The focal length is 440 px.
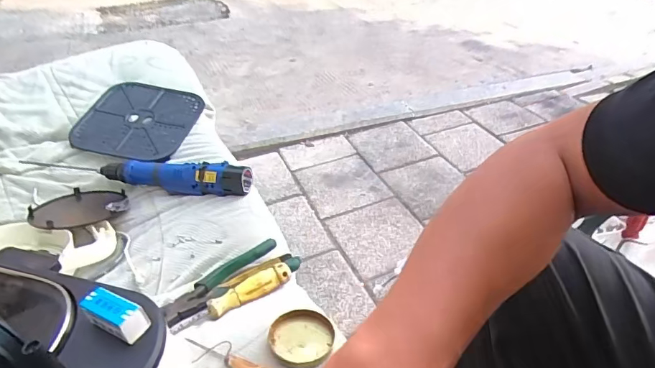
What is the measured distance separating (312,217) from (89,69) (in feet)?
2.128

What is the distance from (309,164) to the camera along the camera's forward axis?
4.620ft

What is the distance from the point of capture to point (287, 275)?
1.734 feet

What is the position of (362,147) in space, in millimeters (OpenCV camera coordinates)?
(118, -123, 1475)

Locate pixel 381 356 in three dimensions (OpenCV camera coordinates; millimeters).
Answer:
(33, 106, 268)

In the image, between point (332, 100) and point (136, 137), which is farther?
point (332, 100)

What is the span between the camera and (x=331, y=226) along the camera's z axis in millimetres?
1196

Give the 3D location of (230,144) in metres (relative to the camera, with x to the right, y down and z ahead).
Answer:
(-0.320, -0.130, 1.444)

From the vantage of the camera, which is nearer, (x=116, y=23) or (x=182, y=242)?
(x=182, y=242)

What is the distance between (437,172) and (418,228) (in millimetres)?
254

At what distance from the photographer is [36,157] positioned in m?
0.788

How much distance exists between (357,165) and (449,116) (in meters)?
0.475

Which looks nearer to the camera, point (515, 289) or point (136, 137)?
point (515, 289)

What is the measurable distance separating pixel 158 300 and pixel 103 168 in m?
0.310

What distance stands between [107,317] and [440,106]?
155.5 cm

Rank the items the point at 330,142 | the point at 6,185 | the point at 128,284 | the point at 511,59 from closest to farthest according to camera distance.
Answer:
the point at 128,284
the point at 6,185
the point at 330,142
the point at 511,59

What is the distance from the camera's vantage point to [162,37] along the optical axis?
2210mm

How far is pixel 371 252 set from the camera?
112.9cm

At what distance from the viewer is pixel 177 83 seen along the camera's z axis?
0.949 m

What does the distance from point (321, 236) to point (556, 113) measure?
1139 mm

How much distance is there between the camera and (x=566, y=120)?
13.35 inches

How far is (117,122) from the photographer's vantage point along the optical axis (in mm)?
858

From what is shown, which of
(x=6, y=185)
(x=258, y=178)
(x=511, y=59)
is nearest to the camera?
(x=6, y=185)
